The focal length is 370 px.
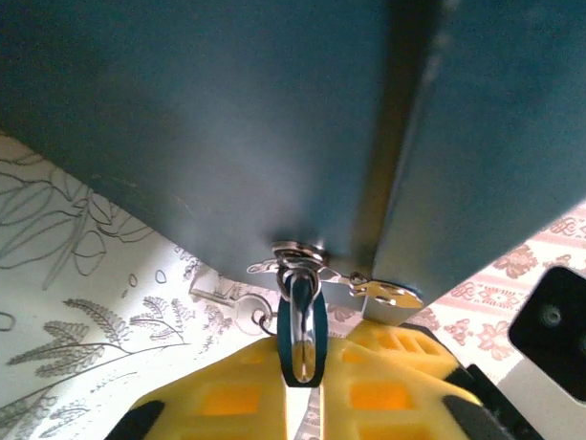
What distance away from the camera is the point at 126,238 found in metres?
0.092

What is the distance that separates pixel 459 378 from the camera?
0.158 metres

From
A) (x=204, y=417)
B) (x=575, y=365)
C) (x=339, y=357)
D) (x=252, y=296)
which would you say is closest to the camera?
(x=204, y=417)

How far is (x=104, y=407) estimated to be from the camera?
9.6 cm

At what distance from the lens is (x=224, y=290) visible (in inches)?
6.35

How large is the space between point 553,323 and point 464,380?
43 millimetres

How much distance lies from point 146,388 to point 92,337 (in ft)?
0.125

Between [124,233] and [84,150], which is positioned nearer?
[84,150]

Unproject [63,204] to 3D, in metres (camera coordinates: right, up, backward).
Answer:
(-0.044, 0.003, -0.072)

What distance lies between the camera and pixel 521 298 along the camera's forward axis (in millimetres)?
620

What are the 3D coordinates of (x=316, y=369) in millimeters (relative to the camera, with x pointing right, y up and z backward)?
(5, -32, -78)

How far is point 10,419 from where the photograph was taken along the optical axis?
2.74 inches

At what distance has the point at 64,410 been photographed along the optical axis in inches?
3.26

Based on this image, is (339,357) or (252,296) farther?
(252,296)

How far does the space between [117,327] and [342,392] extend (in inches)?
2.41

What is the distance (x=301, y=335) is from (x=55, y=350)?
5.1 cm

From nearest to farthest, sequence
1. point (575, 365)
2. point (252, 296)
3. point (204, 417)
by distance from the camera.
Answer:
point (204, 417) → point (575, 365) → point (252, 296)

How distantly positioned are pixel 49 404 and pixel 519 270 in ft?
2.295

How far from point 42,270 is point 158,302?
4.5 centimetres

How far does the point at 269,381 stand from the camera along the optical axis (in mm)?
70

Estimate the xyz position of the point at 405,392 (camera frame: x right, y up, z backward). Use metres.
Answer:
(0.021, -0.032, -0.068)

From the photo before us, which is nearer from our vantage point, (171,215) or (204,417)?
(204,417)

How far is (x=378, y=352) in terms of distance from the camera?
139mm
